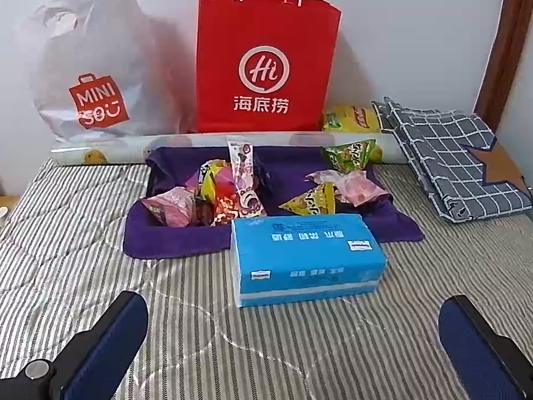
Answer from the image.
Which way, left or right, should the robot turn its wrist to bring the white plastic bag at (x=90, y=52) to the middle of the picture? left
If the camera had to dodge the white plastic bag at (x=90, y=52), which way should it dodge, left or right? right
